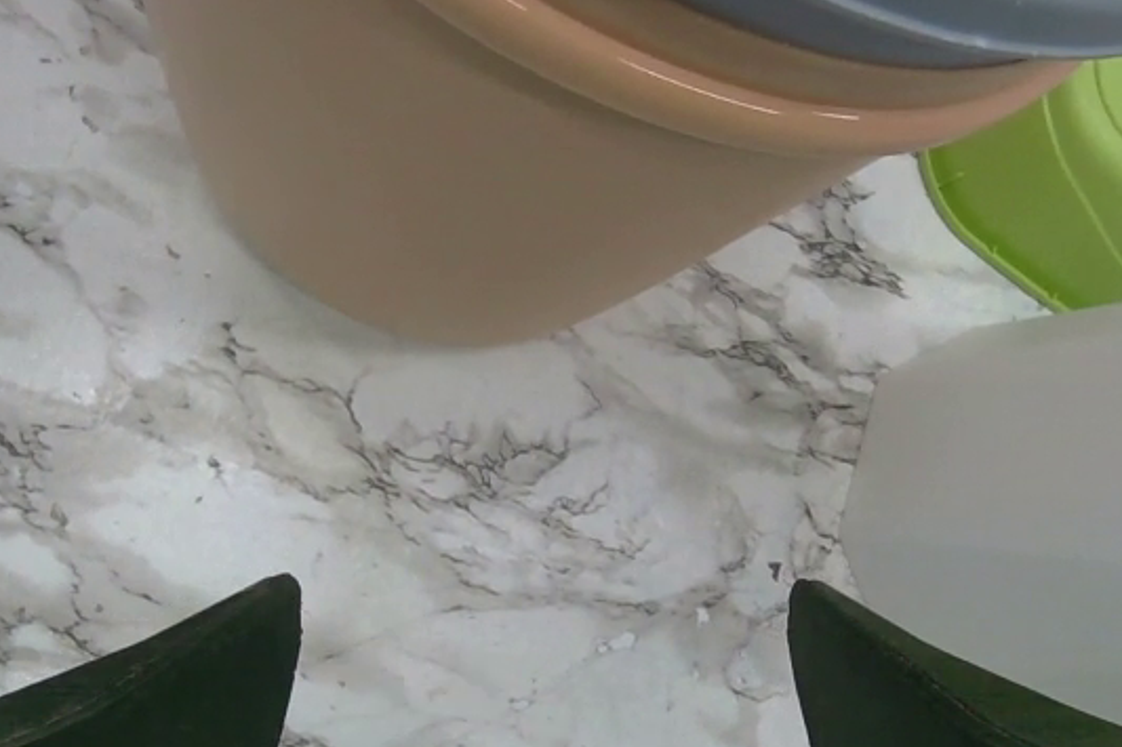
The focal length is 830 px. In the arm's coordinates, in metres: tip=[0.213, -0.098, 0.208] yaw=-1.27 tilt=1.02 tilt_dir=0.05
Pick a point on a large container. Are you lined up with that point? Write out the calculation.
Large container: at (472, 158)
Where the gripper would land if it went straight down: (378, 586)
Gap right in the picture ~ -0.010 m, ignoring height (the point only appears right of the landing spot because of the viewpoint)
Gap up in the picture ~ 0.088 m
Picture right, in the arm's axes = (cos(yaw), sin(yaw)) = (cos(-1.27), sin(-1.27)) = (0.296, -0.955)
Picture up, in the arm's axes = (-sin(yaw), cos(yaw)) = (0.955, 0.296)
Move = gap right * picture right + gap up * picture up = -0.010 * (0.296, -0.955) + 0.088 * (0.955, 0.296) = (0.081, 0.036) m
Target = tip + move = (0.213, -0.098) + (0.081, 0.036) = (0.294, -0.062) m
Length of the move = sqrt(0.081**2 + 0.036**2) = 0.089 m
Lined up (within 0.02 m)? 0.089 >= 0.02, so no
